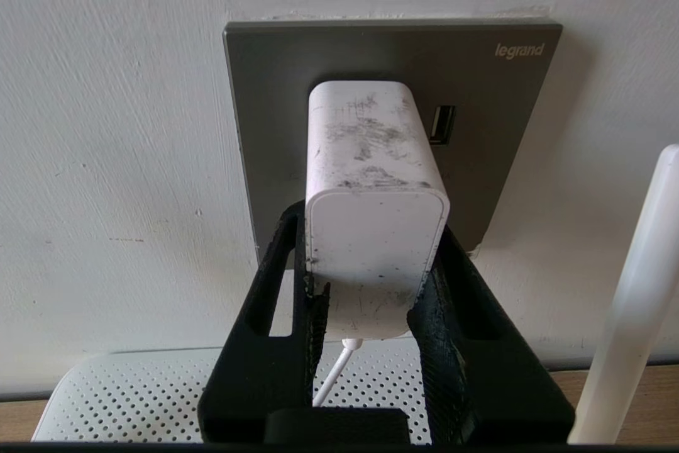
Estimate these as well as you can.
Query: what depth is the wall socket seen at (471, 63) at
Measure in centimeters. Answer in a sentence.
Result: The wall socket seen at (471, 63) sits 10.9 cm from the camera.
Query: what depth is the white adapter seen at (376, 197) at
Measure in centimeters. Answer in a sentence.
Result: The white adapter seen at (376, 197) sits 8.2 cm from the camera.
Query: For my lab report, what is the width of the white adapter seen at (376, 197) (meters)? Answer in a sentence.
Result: A gripper closing on the white adapter seen at (376, 197) needs an opening of about 0.029 m.
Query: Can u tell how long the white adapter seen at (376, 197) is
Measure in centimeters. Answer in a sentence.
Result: The object referred to as the white adapter seen at (376, 197) is roughly 7.0 cm long.
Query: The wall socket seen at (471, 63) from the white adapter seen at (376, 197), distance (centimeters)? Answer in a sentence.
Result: From the wall socket seen at (471, 63) to the white adapter seen at (376, 197) it is 5.5 cm.
